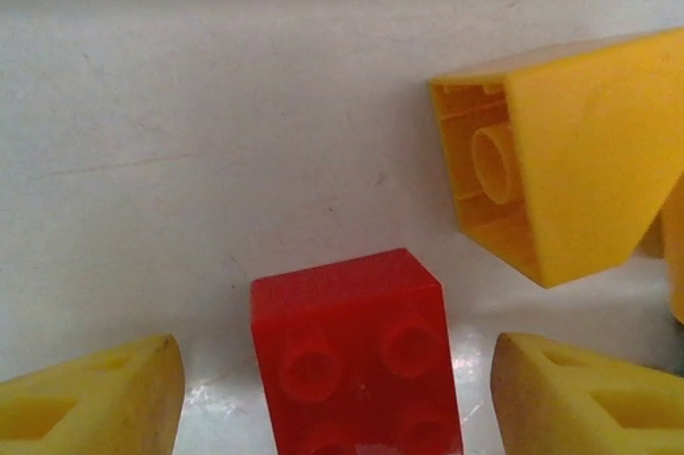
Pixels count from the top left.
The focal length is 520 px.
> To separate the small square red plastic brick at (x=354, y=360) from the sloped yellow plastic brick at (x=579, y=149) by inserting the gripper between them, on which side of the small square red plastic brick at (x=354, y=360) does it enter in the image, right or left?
right
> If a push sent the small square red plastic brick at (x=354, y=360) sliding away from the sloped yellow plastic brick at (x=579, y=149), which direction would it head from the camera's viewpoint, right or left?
left
